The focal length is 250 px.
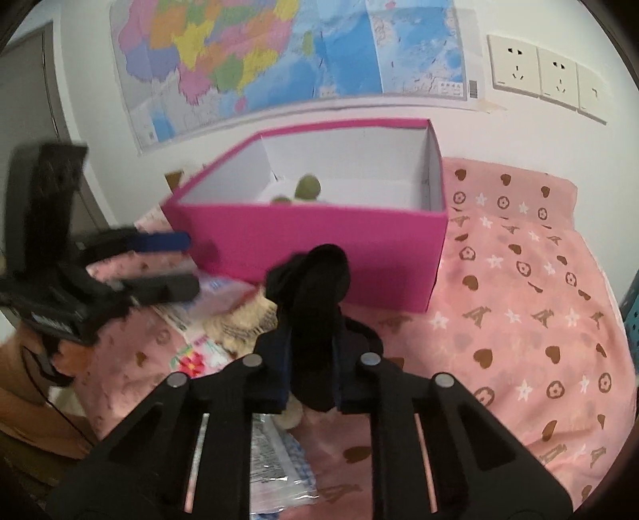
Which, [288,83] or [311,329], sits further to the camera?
[288,83]

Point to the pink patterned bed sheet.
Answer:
(519, 320)

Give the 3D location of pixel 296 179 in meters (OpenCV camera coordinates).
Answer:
(-0.024, -0.132, 0.442)

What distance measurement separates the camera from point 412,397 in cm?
6.0

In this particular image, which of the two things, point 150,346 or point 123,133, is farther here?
point 123,133

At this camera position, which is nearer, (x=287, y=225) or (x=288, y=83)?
(x=287, y=225)

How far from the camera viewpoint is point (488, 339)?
0.513 feet

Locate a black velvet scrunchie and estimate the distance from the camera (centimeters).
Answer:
[316, 304], 9.8 centimeters

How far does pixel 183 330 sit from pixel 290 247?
141 millimetres

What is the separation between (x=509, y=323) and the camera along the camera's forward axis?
158 millimetres

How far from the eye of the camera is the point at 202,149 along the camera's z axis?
21.00 inches

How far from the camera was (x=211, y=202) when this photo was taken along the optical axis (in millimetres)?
328

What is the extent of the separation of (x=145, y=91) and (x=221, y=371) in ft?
2.535

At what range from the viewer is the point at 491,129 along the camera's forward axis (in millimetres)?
263

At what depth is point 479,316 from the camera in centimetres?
17.5

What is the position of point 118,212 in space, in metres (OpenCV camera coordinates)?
(-1.068, -0.218, 1.054)

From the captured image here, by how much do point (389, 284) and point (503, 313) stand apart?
119 millimetres

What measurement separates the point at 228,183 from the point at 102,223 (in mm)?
1331

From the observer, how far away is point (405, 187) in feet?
1.154
